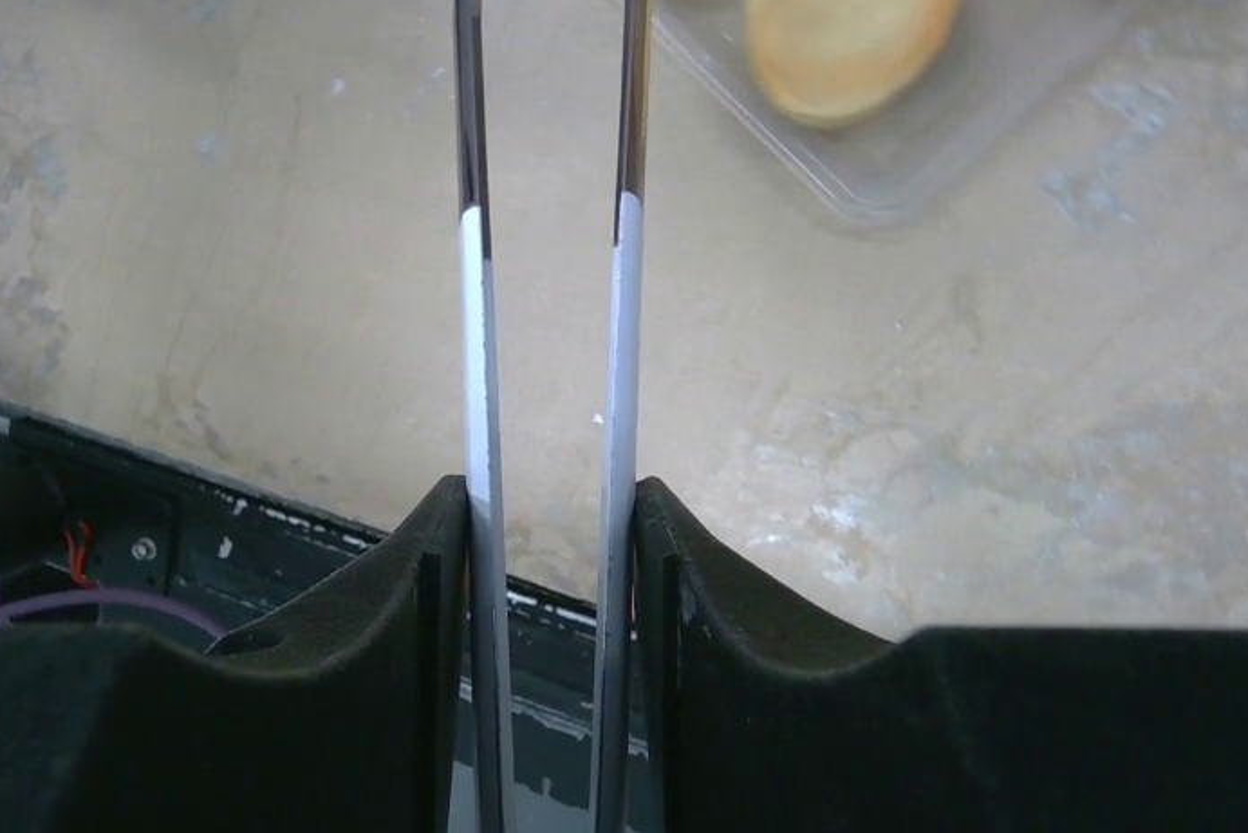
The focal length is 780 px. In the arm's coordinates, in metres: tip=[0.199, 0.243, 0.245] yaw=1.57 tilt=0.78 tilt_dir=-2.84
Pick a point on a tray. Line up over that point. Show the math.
Tray: at (1044, 11)
Spot straight below the gripper: (700, 366)
Gap right in the picture ~ 0.135 m
Gap up in the picture ~ 0.145 m
Picture right, in the arm's axes = (cos(yaw), sin(yaw)) = (cos(1.57), sin(1.57)) = (0.001, 1.000)
Picture up, in the arm's axes = (-sin(yaw), cos(yaw)) = (-1.000, 0.001)
Move = gap right * picture right + gap up * picture up = 0.135 * (0.001, 1.000) + 0.145 * (-1.000, 0.001) = (-0.145, 0.135) m
Goal = tip + move = (0.199, 0.243) + (-0.145, 0.135) = (0.054, 0.378) m
Distance to move = sqrt((-0.145)**2 + 0.135**2) = 0.198 m
Lined up to begin with (within 0.02 m)? 0.198 >= 0.02, so no
